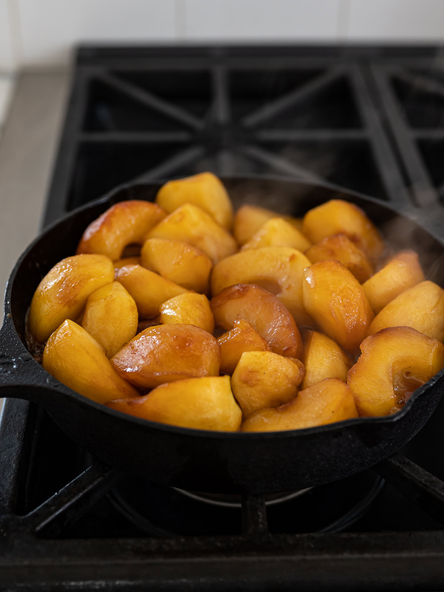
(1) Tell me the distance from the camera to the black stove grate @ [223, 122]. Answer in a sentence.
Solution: The z-distance from the camera to the black stove grate @ [223, 122] is 0.889 m.
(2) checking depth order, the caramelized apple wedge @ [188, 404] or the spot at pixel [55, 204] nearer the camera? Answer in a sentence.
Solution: Between the caramelized apple wedge @ [188, 404] and the spot at pixel [55, 204], the one that comes first in depth is the caramelized apple wedge @ [188, 404].
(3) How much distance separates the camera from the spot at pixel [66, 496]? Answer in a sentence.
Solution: The spot at pixel [66, 496] has a depth from the camera of 0.492 m.
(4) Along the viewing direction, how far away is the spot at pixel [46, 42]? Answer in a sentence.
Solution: From the lens, the spot at pixel [46, 42] is about 1.020 m away.
